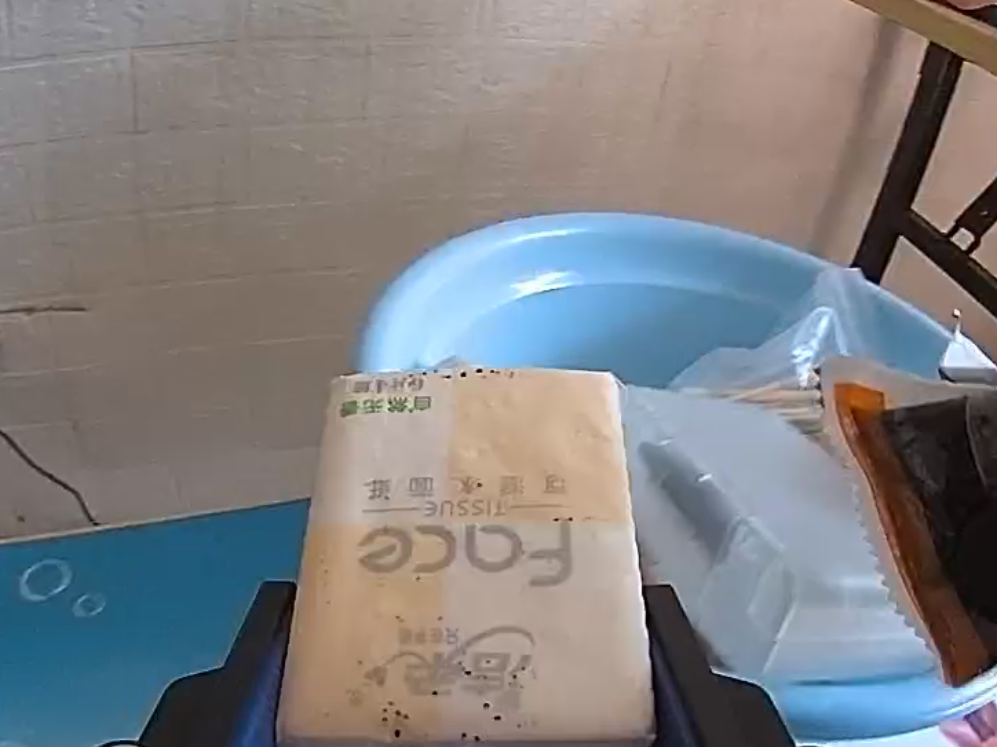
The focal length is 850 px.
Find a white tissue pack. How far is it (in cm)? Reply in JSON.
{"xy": [467, 636], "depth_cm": 10.0}
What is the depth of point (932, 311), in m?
1.109
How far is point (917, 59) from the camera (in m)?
0.823
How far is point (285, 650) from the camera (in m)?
0.103
